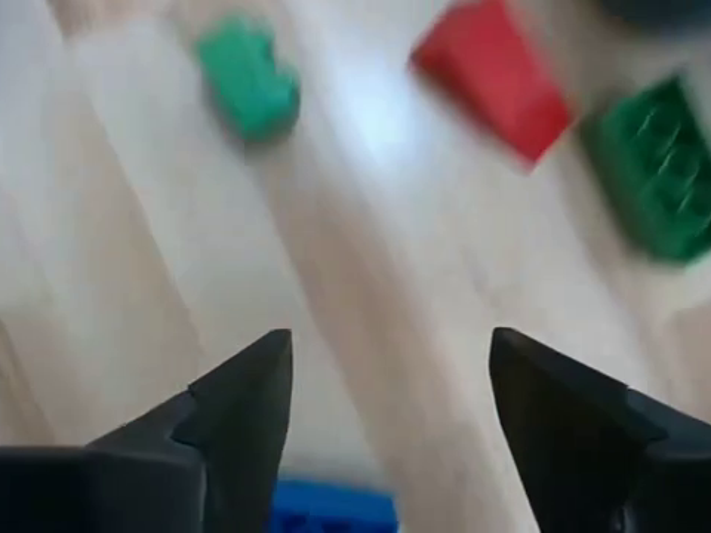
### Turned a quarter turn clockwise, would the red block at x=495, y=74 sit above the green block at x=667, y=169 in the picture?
yes

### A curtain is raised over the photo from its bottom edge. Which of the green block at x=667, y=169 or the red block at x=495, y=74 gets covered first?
the green block

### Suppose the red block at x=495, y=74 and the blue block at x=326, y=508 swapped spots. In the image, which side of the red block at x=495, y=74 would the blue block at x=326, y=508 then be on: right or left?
right

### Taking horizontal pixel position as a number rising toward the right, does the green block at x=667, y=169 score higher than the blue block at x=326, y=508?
yes

